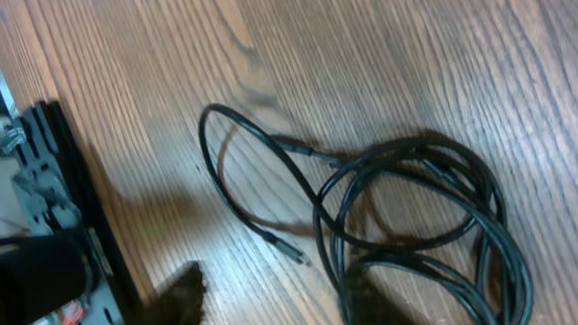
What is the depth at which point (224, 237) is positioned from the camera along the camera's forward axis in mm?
271

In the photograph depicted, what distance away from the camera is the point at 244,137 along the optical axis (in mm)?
254

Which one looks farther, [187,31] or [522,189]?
[187,31]

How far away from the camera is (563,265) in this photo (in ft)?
0.648

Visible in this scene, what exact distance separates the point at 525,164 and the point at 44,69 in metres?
0.411

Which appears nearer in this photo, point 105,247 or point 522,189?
point 522,189

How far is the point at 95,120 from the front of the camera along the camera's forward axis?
301 mm

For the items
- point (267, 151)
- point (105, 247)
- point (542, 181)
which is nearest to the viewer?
point (542, 181)

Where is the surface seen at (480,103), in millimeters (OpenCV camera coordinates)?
(116, -36, 201)

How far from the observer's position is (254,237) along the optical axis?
261 mm

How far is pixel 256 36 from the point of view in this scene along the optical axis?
9.51 inches

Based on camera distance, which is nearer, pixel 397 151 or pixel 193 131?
pixel 397 151

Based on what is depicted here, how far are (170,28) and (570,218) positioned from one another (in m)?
0.305

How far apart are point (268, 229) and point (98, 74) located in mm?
211

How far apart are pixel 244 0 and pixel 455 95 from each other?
16.2 centimetres

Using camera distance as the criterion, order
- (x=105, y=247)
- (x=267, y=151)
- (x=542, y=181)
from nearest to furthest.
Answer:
(x=542, y=181)
(x=267, y=151)
(x=105, y=247)

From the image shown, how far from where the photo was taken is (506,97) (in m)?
0.197

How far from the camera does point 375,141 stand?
8.80 inches

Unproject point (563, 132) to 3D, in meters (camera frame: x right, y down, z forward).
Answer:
(0.156, -0.017, 0.190)

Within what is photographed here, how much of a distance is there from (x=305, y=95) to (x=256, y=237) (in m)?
0.118

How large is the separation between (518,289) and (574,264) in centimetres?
3.5

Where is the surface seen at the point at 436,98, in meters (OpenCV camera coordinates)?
(0.093, -0.041, 0.208)

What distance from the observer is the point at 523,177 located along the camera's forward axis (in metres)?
0.199
